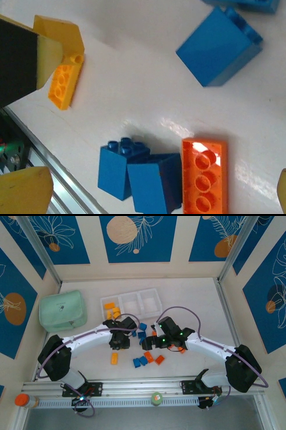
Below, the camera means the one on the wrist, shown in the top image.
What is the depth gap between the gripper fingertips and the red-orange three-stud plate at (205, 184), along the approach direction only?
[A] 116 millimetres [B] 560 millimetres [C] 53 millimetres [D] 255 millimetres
C
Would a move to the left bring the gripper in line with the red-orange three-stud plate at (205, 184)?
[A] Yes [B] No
B
